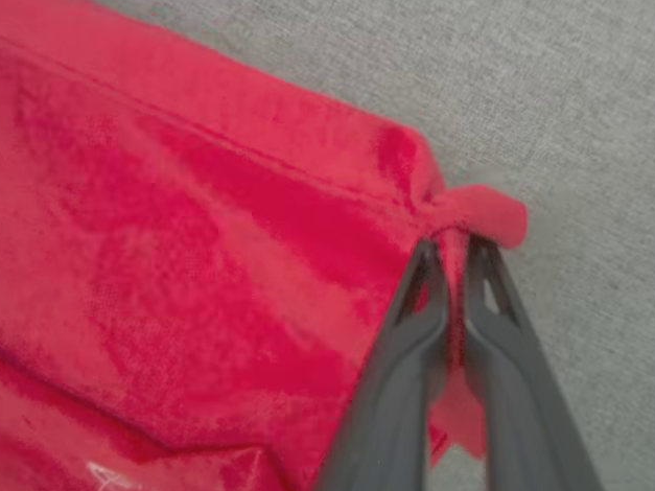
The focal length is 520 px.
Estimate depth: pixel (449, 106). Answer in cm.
16.9

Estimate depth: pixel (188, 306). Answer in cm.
18.6

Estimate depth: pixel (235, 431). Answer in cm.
18.1

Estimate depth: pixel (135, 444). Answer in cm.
18.6

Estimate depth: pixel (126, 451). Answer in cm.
18.4

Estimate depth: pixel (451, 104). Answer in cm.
16.9

